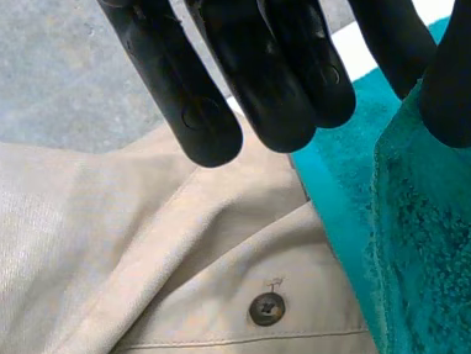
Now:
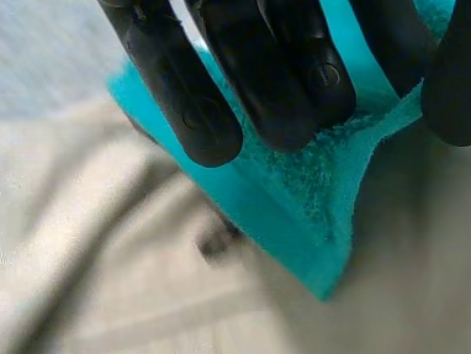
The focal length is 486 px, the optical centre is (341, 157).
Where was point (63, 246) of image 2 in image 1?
[140, 286]
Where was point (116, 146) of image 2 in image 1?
[191, 199]
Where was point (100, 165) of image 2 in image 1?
[177, 216]
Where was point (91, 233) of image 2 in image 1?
[164, 279]
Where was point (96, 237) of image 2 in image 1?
[167, 282]
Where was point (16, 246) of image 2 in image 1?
[104, 278]
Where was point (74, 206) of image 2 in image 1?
[152, 251]
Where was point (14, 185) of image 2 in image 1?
[107, 222]
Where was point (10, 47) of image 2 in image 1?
[95, 54]
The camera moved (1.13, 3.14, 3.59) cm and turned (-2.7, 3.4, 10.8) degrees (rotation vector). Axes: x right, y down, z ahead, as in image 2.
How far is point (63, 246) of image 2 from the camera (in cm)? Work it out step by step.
Same point in image 1: (140, 286)
Lens distortion: small
Corrected for the turn = (140, 286) rotated by (2.7, -3.4, -10.8) degrees = (135, 303)
Parallax in x = 135 − 63 = 72 px
Pixels from centre = 135 − 341 = -206 px
Depth = (focal length × move right − pixels from centre × move ahead) / parallax = (486 × 1.13 − (-206) × 3.59) / 72 = (549.18 − (-739.54)) / 72 = 1288.72 / 72 = 17.9 cm
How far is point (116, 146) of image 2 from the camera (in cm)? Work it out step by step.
Same point in image 1: (191, 199)
Lens distortion: small
Corrected for the turn = (191, 199) rotated by (2.7, -3.4, -10.8) degrees = (168, 207)
Parallax in y = 207 − 146 = 61 px
Pixels from centre = 207 − 157 = 50 px
Depth = (focal length × move down − pixels from centre × move ahead) / parallax = (486 × 3.14 − 50 × 3.59) / 61 = (1526.04 − 179.5) / 61 = 1346.54 / 61 = 22.1 cm
